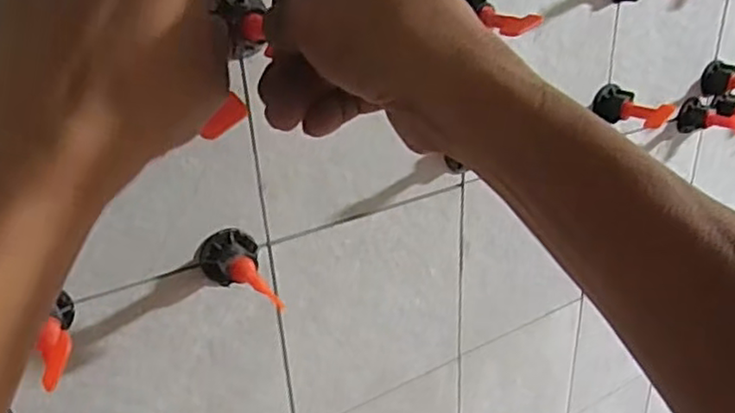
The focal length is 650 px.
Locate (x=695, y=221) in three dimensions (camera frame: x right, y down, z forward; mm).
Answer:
(104, 5, 199)

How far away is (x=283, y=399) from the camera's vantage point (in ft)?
1.419

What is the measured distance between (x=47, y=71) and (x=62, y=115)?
19 millimetres

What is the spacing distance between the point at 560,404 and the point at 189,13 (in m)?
0.542

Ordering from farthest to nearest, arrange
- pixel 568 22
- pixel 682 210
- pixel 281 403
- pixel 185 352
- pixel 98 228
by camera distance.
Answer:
pixel 568 22, pixel 281 403, pixel 185 352, pixel 98 228, pixel 682 210

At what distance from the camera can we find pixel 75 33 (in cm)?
23.6

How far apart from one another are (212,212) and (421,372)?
228 millimetres

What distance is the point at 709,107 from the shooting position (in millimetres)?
595

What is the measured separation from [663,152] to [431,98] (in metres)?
0.441

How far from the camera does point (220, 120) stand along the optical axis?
31.5 centimetres

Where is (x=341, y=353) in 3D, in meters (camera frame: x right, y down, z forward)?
(-0.017, 0.103, 0.448)

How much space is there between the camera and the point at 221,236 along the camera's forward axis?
0.370 metres

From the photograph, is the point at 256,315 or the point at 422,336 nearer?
the point at 256,315

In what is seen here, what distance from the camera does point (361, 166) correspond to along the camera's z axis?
413mm

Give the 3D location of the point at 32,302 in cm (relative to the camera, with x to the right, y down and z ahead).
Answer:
(-10.3, 3.1, 21.0)

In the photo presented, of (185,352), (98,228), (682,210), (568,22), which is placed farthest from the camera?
(568,22)

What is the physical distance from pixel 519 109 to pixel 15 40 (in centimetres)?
17.3

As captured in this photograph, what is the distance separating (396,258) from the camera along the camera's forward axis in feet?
1.486

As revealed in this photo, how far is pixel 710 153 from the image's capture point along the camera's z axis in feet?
2.127

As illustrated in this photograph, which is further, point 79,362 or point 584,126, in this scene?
point 79,362

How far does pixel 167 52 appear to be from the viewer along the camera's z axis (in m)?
0.243

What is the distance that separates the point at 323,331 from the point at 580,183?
260mm

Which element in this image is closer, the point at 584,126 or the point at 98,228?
the point at 584,126
